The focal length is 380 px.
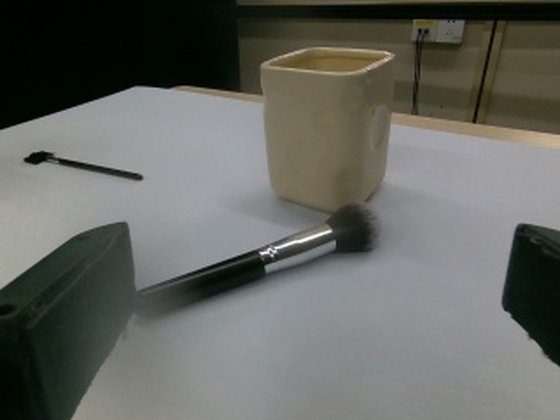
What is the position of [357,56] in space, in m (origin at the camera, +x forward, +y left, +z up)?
(0.299, -0.062, 0.121)

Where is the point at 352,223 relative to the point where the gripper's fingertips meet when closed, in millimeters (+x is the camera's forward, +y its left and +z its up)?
(137, -38, -2)

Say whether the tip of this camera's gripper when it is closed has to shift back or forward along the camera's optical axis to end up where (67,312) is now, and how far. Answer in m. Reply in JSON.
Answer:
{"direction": "back", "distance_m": 0.050}

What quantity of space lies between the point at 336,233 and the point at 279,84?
109mm

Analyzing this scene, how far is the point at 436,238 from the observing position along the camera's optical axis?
0.263m

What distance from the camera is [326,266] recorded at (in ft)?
0.809

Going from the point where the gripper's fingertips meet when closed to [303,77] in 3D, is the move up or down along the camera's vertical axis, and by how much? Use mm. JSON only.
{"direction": "up", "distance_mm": 92}

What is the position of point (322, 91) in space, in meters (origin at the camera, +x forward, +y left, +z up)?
(0.245, -0.028, 0.076)

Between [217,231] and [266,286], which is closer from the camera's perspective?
[266,286]

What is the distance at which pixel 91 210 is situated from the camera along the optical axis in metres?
0.326

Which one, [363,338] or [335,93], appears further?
[335,93]

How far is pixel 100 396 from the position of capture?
18.0 cm

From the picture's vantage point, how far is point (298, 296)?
226 mm

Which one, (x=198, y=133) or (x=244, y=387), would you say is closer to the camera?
(x=244, y=387)

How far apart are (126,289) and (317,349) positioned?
0.437 ft

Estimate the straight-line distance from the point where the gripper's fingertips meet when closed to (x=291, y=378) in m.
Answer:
0.101

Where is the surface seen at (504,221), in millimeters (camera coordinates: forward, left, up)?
(275, -164, -8)

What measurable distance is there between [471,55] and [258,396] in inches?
56.85

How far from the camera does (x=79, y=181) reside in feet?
1.231

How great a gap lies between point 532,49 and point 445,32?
0.907ft

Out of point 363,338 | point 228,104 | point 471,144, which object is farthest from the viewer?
point 228,104

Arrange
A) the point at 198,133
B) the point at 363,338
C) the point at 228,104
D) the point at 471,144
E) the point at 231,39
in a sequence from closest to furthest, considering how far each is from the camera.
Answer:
1. the point at 363,338
2. the point at 471,144
3. the point at 198,133
4. the point at 228,104
5. the point at 231,39

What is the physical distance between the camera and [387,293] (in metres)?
0.223

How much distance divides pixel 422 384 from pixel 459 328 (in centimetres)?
4.2

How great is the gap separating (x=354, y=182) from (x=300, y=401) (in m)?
0.158

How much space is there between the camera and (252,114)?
1.686ft

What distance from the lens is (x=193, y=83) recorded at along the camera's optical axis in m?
1.291
